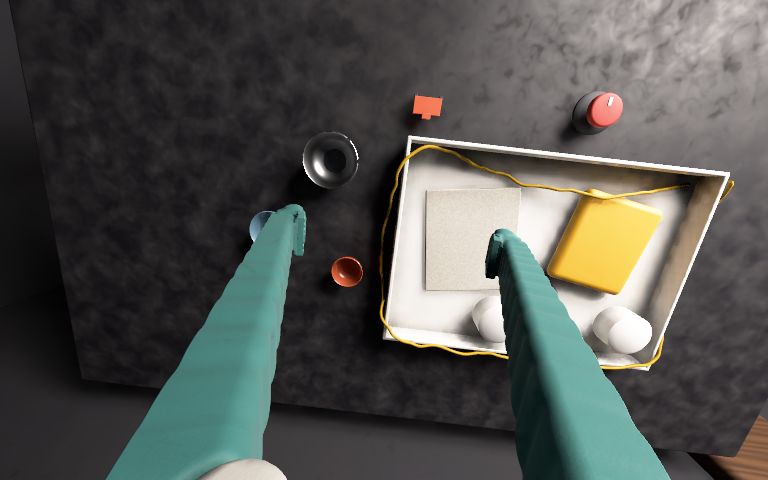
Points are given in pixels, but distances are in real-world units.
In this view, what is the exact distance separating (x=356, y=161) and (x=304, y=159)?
0.097 meters

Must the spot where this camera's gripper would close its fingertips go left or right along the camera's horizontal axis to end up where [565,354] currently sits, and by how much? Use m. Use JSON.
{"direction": "right", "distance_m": 0.048}

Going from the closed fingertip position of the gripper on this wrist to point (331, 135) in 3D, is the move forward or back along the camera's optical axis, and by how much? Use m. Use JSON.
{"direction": "forward", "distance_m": 0.222}

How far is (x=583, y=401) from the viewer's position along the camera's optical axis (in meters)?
0.076

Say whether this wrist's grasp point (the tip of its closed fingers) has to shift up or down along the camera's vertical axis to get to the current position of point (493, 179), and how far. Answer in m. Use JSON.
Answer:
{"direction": "up", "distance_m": 0.118}

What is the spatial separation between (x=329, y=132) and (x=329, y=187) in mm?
98

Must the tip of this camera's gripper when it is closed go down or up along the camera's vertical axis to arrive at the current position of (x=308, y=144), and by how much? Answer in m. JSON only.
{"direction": "up", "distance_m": 0.173}

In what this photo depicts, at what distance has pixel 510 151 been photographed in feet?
1.659

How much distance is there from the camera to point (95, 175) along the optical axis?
0.591 metres

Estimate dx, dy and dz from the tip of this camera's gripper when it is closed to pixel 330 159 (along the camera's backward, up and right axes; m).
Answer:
(-0.257, 0.158, -0.119)

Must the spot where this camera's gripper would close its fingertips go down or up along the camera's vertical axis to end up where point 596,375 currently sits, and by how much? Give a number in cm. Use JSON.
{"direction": "down", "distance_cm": 4.4}

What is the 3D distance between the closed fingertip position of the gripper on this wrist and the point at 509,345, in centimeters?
17.9

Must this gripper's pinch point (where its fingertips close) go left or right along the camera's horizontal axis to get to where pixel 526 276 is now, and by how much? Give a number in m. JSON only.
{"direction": "right", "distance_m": 0.074}

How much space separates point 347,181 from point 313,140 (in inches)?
3.78

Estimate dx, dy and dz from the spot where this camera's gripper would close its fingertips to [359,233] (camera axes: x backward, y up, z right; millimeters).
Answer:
(-301, 12, -66)

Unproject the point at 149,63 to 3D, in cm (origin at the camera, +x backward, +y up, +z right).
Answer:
(-53.4, 33.4, -44.4)

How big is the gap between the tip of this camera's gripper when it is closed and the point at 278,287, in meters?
0.188

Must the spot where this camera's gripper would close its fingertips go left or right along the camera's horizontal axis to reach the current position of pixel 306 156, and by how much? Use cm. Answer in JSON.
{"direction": "left", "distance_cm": 15.8}

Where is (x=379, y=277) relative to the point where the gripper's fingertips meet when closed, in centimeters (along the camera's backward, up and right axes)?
(-32.5, -8.6, -2.3)

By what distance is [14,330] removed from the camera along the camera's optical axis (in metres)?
1.021
